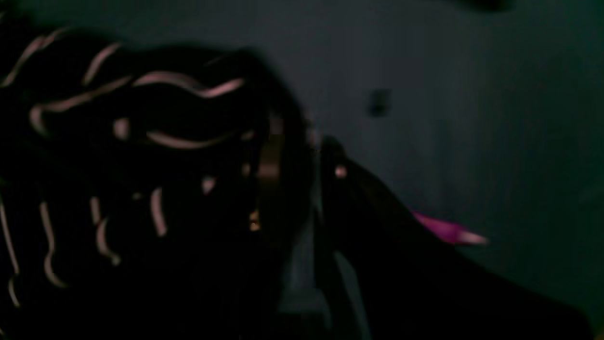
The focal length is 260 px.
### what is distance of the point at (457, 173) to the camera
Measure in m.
0.196

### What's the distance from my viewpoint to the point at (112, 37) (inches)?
5.7

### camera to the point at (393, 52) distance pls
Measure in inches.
7.1

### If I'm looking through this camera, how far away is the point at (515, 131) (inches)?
7.9

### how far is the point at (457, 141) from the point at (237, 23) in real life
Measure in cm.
17.2

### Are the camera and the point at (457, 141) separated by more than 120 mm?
yes

